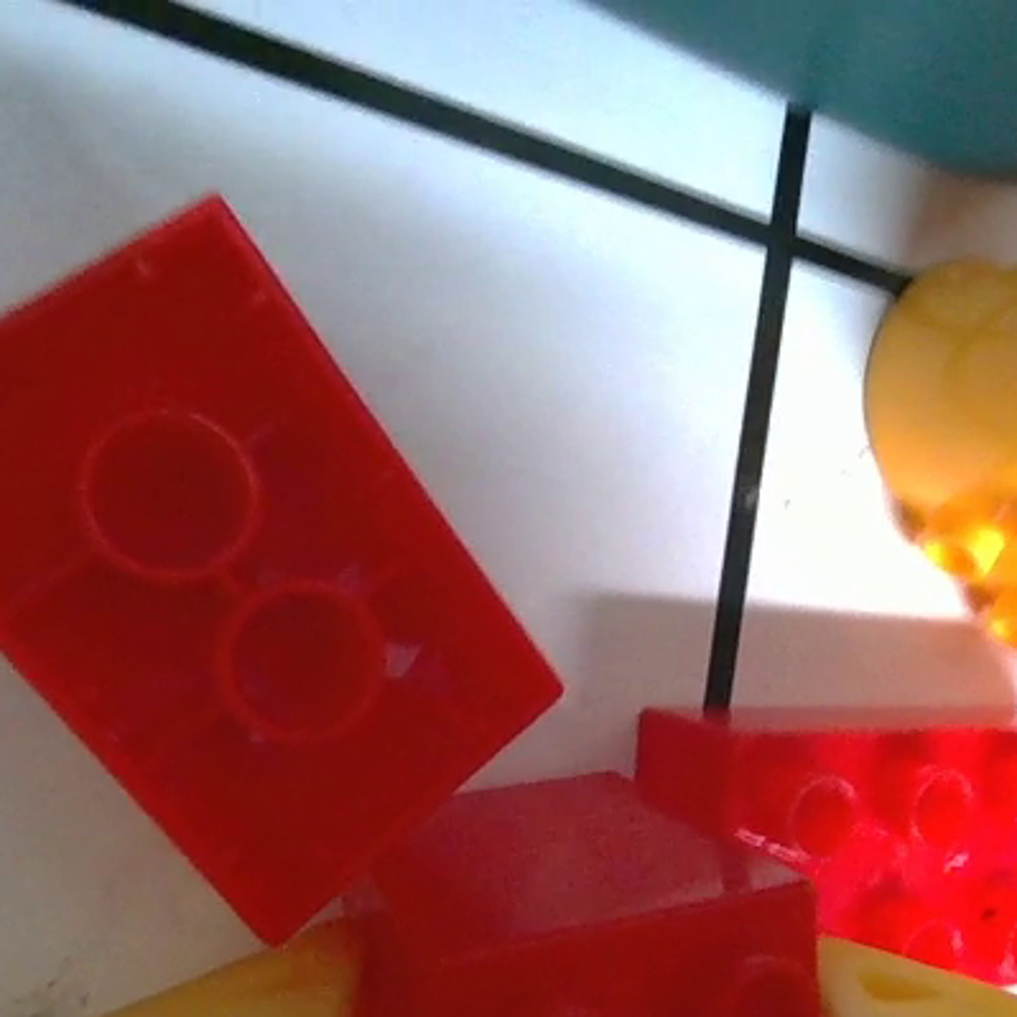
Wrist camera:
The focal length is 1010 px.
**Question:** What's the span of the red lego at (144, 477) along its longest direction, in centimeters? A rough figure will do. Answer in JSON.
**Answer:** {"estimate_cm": 5}

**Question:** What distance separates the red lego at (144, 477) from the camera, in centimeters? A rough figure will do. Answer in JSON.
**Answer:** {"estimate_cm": 7}

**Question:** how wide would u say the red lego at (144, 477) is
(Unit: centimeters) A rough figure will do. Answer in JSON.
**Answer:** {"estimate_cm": 3}

